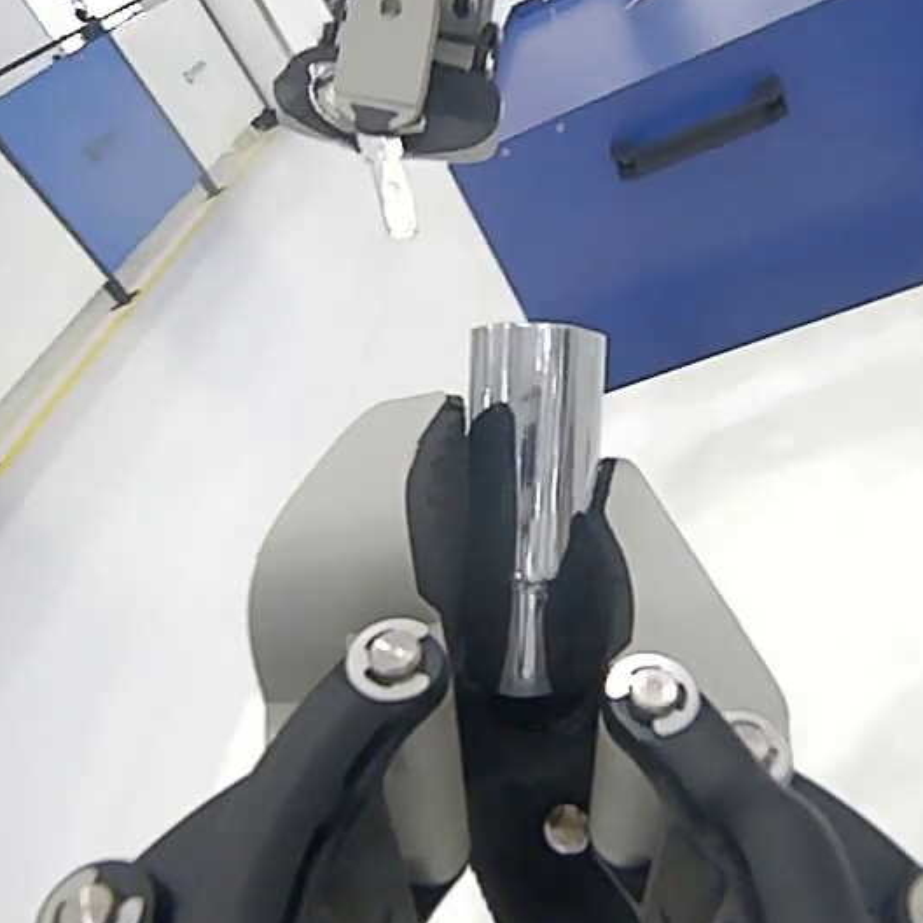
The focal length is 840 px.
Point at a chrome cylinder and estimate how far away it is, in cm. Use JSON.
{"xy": [535, 416], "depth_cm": 11.8}
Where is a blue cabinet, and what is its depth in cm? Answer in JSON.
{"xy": [726, 124], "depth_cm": 64.8}
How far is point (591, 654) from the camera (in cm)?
11.1
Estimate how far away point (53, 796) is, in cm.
163.4
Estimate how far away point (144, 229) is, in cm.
459.1
